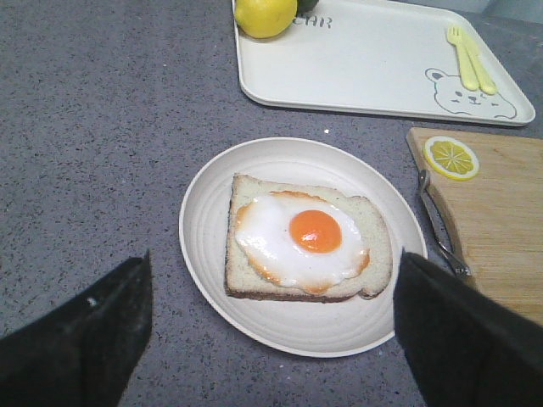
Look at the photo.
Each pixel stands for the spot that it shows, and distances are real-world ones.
Operator: Kindly provide the distance between pixel (379, 75) and pixel (202, 69).
Robot: approx. 0.223 m
Operator: Kindly provide the distance between pixel (181, 142) and pixel (443, 193).
Robot: approx. 0.252 m
Operator: Kindly provide the distance between pixel (367, 337) and pixel (61, 55).
Robot: approx. 0.399 m
